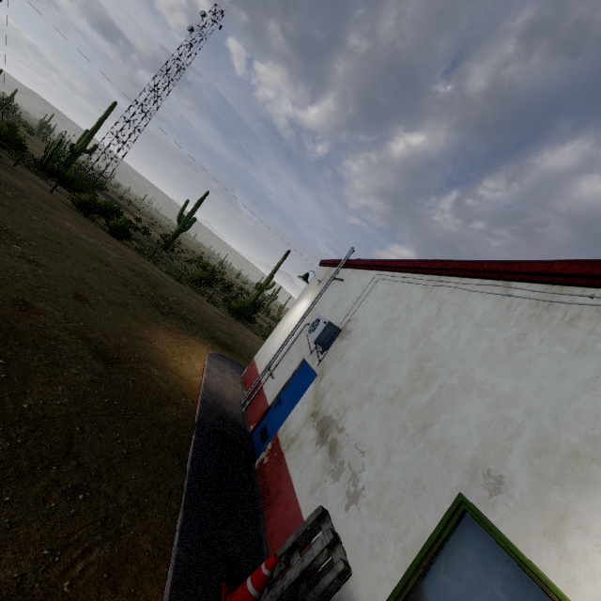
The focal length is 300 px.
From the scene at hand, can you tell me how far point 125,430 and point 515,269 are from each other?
5.80 metres

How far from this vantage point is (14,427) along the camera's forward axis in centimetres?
349

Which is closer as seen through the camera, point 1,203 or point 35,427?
point 35,427

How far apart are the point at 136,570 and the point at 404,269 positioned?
18.3 feet

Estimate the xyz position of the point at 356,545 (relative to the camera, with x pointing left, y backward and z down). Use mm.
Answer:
(-597, -3209, 2612)

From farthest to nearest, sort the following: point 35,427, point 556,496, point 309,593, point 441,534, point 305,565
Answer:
point 35,427 → point 305,565 → point 309,593 → point 441,534 → point 556,496

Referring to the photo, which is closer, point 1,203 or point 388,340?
point 388,340

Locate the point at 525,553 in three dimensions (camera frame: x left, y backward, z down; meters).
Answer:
(-1.59, -2.13, 1.79)

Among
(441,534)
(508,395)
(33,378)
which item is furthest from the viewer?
(33,378)

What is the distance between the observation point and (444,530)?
2.62 metres

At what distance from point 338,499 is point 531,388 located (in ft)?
8.42

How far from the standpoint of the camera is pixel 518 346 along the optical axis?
3066mm

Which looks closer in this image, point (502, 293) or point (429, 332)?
point (502, 293)

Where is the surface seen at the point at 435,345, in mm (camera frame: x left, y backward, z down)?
(-1797, -4008, 595)

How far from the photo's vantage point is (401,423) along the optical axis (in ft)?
12.1

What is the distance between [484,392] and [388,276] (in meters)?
3.45

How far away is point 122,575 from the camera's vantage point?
9.48 feet

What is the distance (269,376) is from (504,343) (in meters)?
6.13

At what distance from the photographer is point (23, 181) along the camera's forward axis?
57.5 feet

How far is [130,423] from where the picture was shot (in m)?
4.82

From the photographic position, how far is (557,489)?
7.19ft

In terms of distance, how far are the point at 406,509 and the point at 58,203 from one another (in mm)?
24286

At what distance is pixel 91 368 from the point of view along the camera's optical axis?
17.8ft
